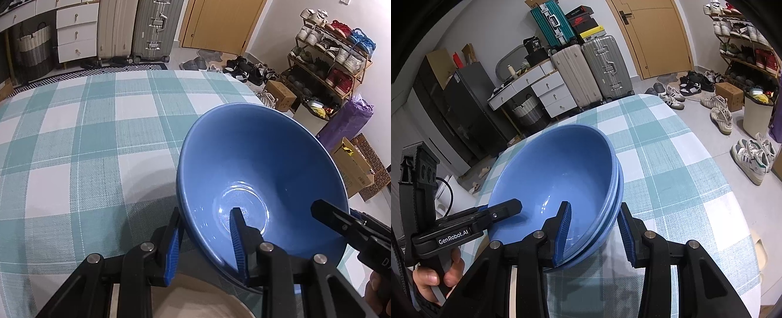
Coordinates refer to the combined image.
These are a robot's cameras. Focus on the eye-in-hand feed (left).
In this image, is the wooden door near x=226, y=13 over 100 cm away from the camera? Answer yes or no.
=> Yes
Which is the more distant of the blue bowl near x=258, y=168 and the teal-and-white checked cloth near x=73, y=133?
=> The teal-and-white checked cloth is farther.
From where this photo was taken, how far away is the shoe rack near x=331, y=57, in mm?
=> Roughly 1133 mm.
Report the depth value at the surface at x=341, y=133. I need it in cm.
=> Depth: 124.9 cm.
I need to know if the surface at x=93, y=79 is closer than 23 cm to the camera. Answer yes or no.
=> No
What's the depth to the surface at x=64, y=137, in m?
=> I'd say 0.261 m.
